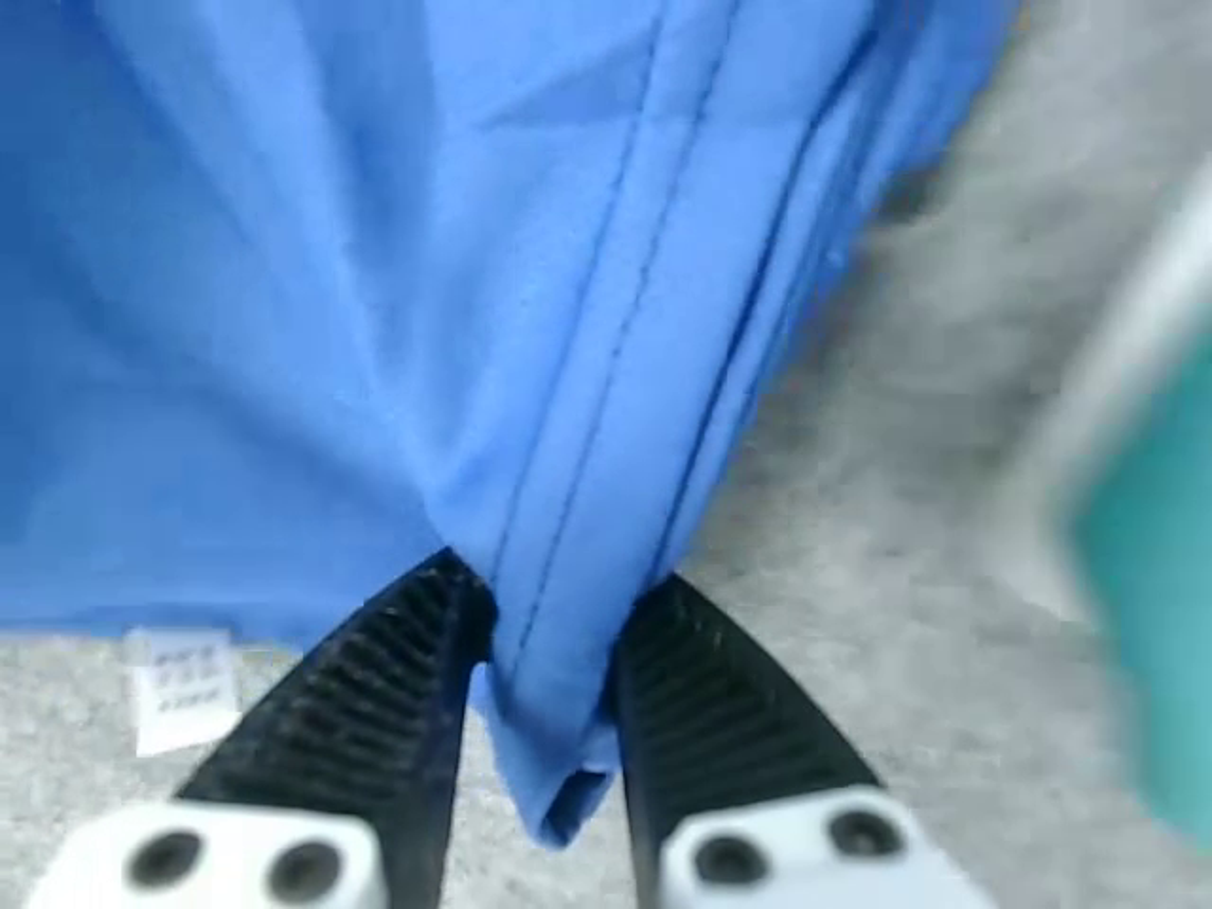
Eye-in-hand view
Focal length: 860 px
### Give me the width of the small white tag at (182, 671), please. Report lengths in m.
The small white tag at (182, 671): about 0.018 metres.

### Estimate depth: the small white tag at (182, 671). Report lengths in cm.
Around 15.6 centimetres.

